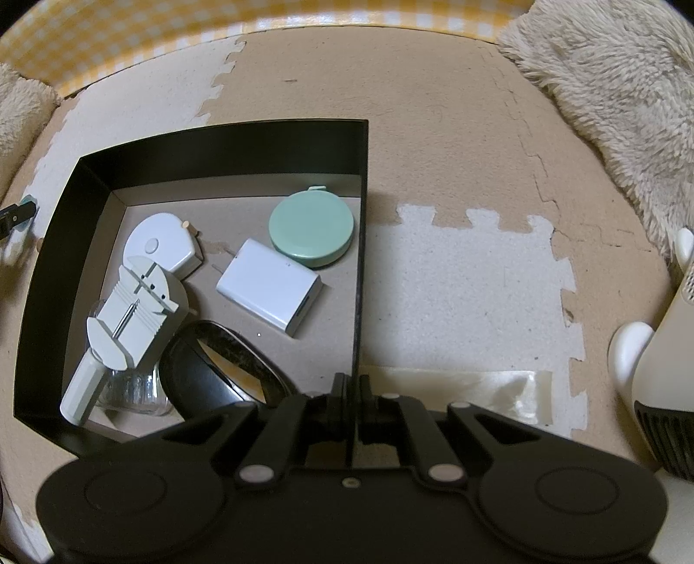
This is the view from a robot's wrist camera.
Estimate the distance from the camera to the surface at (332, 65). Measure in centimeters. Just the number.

25.2

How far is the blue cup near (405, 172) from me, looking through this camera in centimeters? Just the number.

No blue cup in this image

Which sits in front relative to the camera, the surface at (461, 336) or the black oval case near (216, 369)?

black oval case near (216, 369)

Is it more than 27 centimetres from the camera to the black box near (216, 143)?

No

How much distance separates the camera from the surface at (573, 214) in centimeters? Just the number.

20.3

